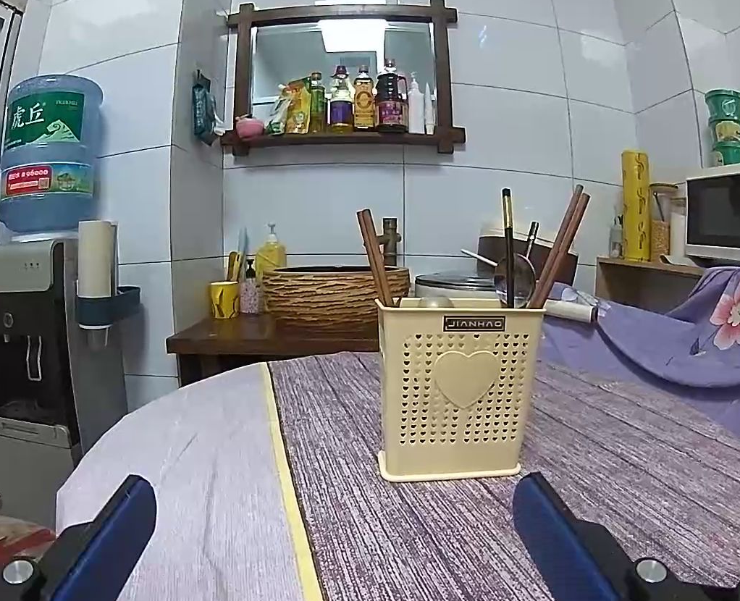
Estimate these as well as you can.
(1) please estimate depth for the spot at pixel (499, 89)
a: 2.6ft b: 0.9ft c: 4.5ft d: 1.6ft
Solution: c
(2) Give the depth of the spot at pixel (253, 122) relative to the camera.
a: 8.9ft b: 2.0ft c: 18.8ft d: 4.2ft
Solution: d
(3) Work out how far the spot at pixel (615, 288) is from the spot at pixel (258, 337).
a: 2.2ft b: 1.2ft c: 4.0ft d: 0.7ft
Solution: c
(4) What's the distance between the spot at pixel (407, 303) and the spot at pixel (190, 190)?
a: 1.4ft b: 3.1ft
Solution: b
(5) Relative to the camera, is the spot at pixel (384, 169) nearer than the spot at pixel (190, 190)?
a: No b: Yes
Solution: a
